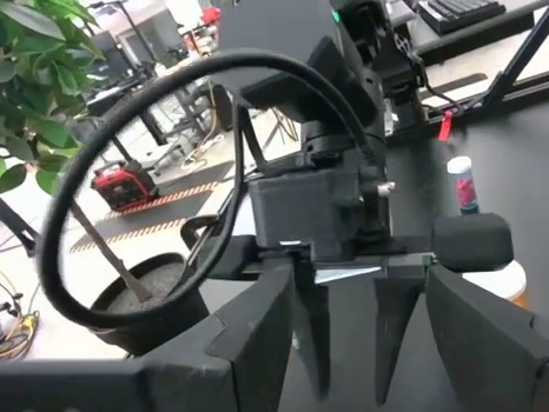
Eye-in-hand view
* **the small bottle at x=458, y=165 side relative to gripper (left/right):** right
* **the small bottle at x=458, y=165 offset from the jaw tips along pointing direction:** 33.9 centimeters
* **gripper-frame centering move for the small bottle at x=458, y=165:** right 14.1 centimeters and down 4.1 centimeters
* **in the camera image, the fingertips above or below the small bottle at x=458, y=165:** below
